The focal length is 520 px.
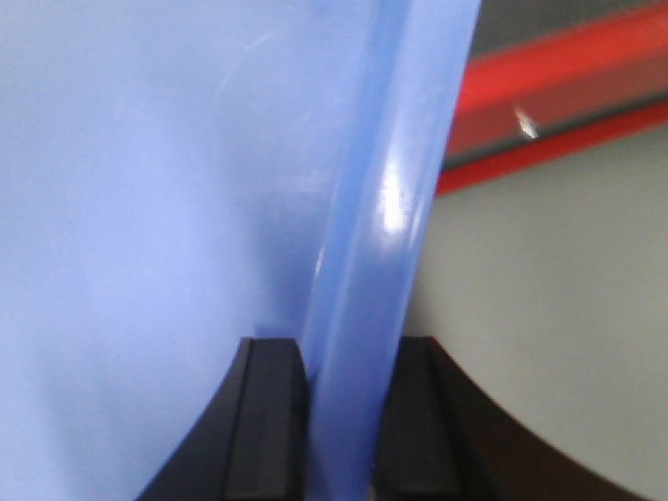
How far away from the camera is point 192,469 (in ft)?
0.232

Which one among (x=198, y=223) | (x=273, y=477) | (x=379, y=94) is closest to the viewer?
(x=273, y=477)

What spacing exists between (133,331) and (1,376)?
0.038 m

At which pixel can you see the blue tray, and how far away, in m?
(158, 188), 0.147 m

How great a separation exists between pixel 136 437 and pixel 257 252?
0.066 m

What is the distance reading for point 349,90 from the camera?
137mm

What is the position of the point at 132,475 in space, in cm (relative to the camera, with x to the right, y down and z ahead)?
(-6.0, 7.2, 15.5)

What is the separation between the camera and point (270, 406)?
0.282 feet

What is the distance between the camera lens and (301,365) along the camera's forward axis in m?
0.102

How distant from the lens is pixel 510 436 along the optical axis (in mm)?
74

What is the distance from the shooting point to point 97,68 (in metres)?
0.150

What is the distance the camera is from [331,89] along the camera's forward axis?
0.139 meters

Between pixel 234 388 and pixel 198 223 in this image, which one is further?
pixel 198 223

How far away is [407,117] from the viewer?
0.351 feet

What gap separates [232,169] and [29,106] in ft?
0.203

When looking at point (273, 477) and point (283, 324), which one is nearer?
point (273, 477)

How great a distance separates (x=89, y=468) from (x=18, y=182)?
87 mm

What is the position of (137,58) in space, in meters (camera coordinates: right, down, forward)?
(-0.056, -0.050, 0.150)
